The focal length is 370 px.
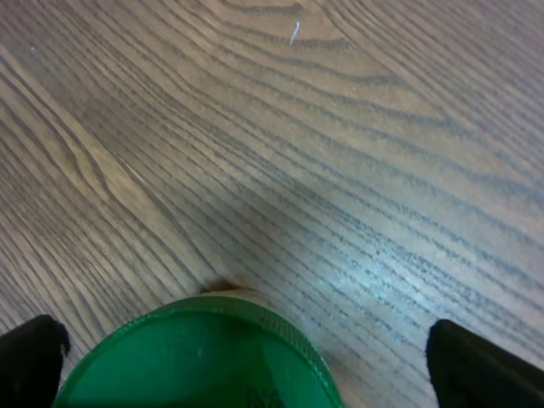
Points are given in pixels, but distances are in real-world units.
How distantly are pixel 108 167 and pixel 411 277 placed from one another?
14.6 centimetres

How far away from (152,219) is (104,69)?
8.3 cm

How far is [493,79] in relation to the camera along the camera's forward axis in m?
0.178

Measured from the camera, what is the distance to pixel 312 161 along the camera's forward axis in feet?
0.560

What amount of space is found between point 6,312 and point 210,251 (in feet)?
0.315

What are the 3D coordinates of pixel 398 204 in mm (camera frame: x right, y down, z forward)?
(56, 0, 166)

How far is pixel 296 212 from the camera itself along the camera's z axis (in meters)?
0.166

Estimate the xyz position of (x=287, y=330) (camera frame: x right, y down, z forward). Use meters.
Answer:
(0.004, 0.030, 0.087)

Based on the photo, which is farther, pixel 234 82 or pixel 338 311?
pixel 234 82

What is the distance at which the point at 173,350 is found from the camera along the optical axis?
0.245 ft

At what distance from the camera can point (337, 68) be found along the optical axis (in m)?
0.180

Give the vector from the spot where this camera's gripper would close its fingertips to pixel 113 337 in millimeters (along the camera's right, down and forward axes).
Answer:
(-28, -6, -19)

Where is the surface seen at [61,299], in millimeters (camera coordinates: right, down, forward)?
(-94, 43, 159)

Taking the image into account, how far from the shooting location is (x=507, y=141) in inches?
6.76

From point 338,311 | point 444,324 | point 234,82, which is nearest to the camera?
point 444,324

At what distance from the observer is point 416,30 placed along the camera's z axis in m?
0.184

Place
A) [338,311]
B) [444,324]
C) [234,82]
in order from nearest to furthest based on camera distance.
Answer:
[444,324] → [338,311] → [234,82]

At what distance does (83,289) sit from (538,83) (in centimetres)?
23.1

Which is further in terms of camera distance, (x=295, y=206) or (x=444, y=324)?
(x=295, y=206)

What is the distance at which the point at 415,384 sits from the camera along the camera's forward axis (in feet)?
0.496

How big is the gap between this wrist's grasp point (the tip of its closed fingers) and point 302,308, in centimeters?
6.6

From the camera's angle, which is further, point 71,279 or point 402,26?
point 402,26

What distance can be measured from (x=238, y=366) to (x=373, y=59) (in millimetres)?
159

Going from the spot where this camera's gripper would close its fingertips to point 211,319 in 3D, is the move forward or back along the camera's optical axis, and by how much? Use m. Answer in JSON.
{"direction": "back", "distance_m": 0.019}

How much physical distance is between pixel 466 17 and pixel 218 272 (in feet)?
0.567

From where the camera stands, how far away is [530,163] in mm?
170

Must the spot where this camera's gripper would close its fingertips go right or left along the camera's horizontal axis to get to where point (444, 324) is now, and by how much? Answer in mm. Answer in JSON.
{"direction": "right", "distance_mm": 48}
